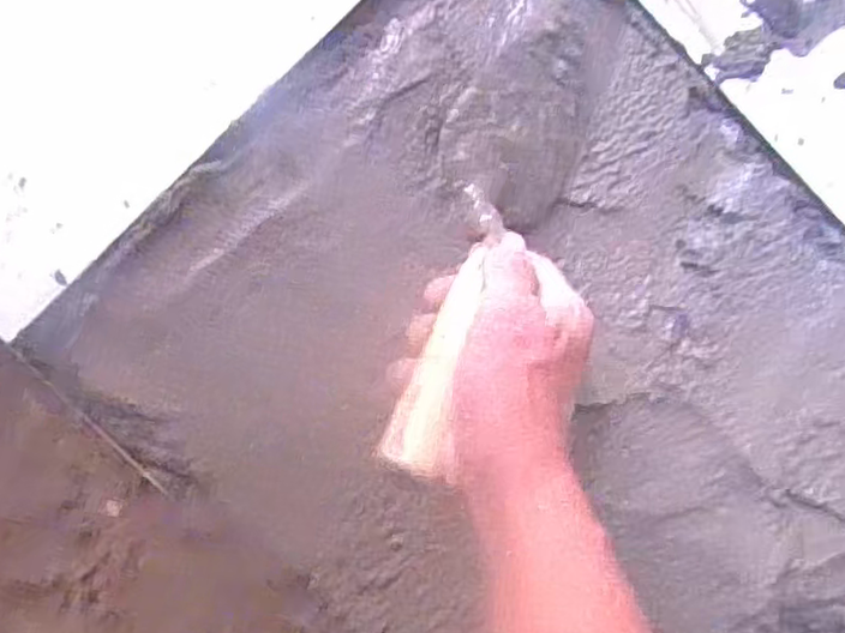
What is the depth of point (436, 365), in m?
0.402
